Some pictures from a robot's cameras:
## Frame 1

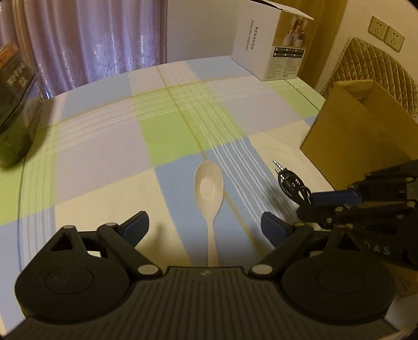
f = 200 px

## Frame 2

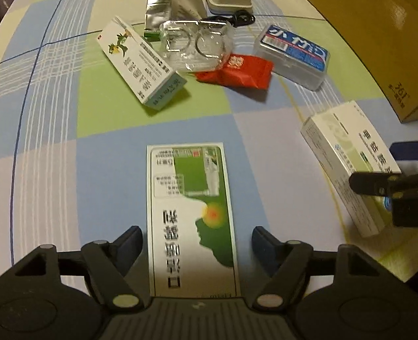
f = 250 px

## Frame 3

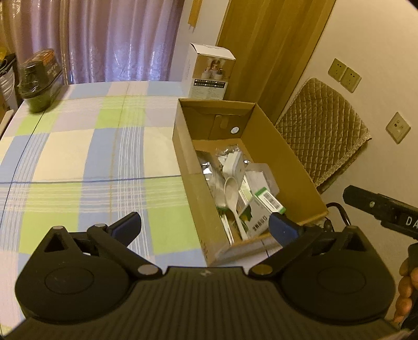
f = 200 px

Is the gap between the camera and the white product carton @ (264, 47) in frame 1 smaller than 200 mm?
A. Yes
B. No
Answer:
B. No
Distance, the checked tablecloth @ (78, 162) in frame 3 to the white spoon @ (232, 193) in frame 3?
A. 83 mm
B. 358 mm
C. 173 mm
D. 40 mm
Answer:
B. 358 mm
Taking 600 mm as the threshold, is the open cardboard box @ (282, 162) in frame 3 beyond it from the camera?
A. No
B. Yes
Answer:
A. No
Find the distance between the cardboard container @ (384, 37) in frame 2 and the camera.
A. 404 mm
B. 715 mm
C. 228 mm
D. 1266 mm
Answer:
C. 228 mm
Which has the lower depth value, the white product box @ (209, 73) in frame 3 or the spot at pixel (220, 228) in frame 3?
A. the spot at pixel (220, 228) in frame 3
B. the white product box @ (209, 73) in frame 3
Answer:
A. the spot at pixel (220, 228) in frame 3
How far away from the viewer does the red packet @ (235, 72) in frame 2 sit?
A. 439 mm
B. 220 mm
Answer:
B. 220 mm
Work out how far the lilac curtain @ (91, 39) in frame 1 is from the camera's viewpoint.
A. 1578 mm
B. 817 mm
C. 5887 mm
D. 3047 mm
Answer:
B. 817 mm
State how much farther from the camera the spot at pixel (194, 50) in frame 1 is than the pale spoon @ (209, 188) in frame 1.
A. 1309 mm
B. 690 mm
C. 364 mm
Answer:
B. 690 mm
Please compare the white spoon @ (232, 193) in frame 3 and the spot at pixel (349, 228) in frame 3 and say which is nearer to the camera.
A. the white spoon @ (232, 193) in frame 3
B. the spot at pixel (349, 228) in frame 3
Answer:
B. the spot at pixel (349, 228) in frame 3
